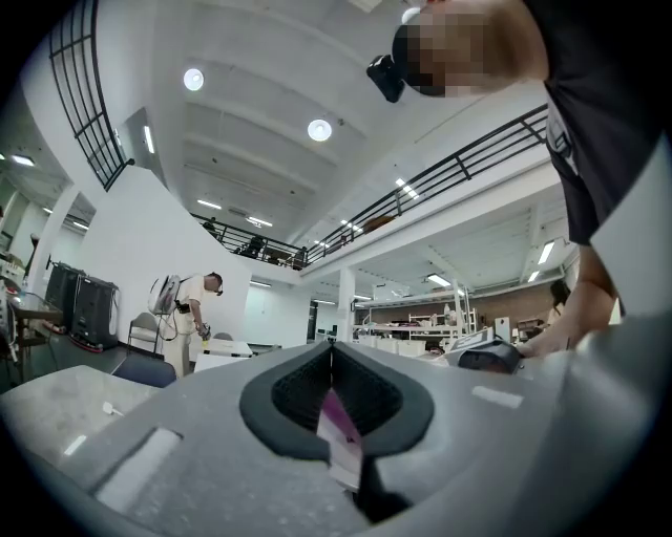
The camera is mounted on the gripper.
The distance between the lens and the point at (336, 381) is 0.3 ft.
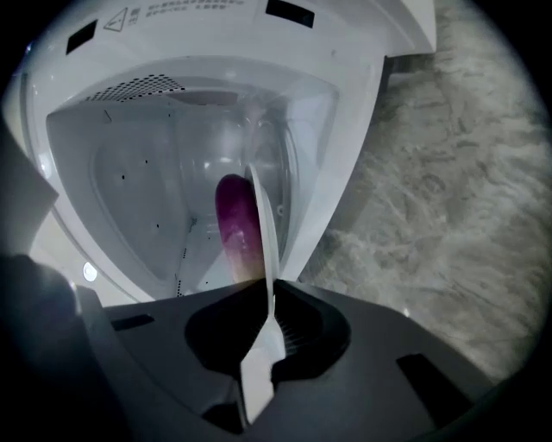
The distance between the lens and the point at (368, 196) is 0.3 ft.
